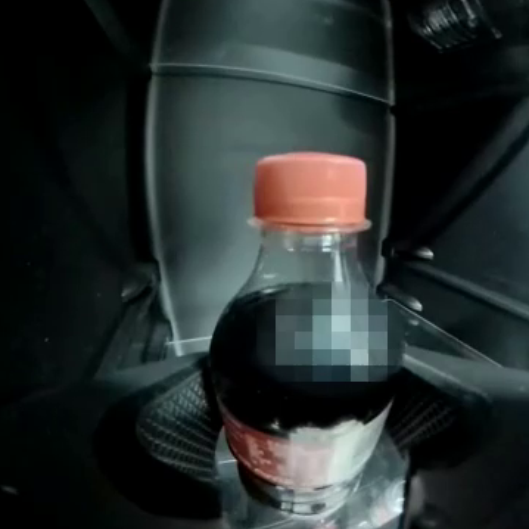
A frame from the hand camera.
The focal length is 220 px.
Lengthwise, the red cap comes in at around four centimetres.
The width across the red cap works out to three centimetres.
